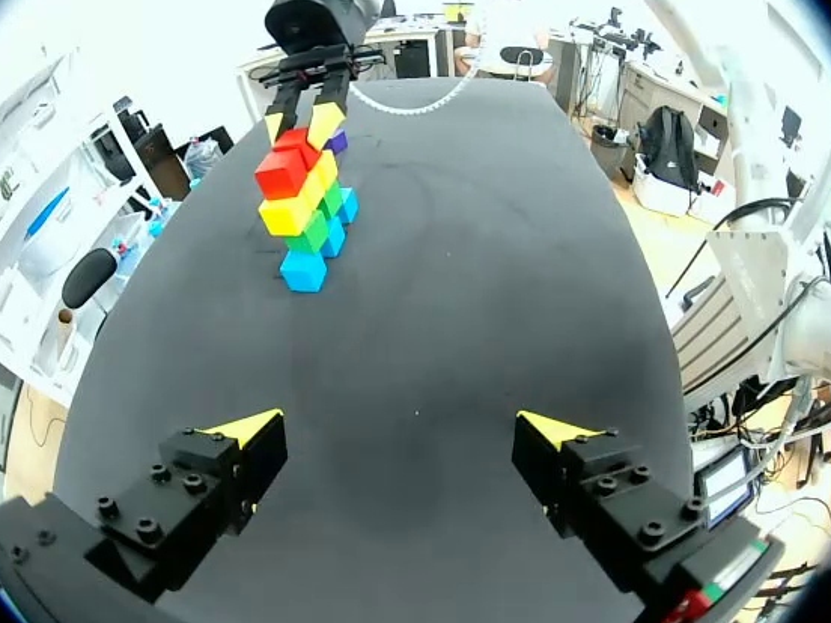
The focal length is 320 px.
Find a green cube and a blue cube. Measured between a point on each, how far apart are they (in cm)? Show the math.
Green cube: at (312, 240), depth ≈ 26.8 cm
Blue cube: at (301, 270), depth ≈ 27.0 cm
Gap across the image ≈ 2.8 cm
Depth gap = 27.0 - 26.8 = 0.2 cm
Straight-line distance = √(gap across the image² + depth gap²) = √(2.8² + 0.2²) = 2.8 cm
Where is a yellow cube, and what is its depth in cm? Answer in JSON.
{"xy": [325, 166], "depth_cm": 27.4}
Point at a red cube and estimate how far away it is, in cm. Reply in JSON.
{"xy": [282, 173], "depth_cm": 21.8}
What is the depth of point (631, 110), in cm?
130.3
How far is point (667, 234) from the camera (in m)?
1.268
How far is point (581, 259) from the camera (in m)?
0.280
